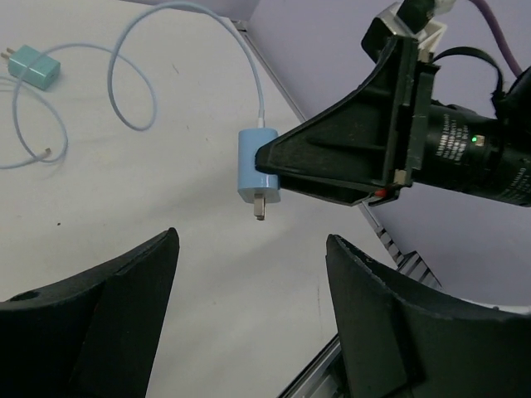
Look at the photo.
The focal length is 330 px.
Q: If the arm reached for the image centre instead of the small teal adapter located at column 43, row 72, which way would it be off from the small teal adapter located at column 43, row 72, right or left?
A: right
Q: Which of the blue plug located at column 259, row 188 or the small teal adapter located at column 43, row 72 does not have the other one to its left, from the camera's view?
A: the small teal adapter
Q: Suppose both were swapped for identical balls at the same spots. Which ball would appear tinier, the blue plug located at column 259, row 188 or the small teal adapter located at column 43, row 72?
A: the small teal adapter
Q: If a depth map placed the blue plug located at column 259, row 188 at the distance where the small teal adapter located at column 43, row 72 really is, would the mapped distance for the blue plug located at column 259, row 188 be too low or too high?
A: too high
